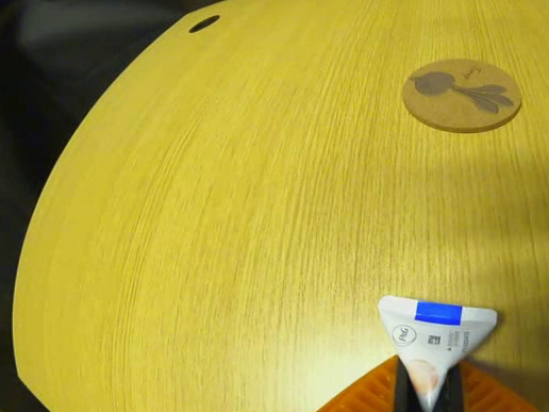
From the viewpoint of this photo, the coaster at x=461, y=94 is 7.1 inches away.
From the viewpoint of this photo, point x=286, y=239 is 7.3 inches away.
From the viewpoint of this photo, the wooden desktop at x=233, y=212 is 8.4 inches away.
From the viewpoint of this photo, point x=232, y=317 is 7.0 inches away.
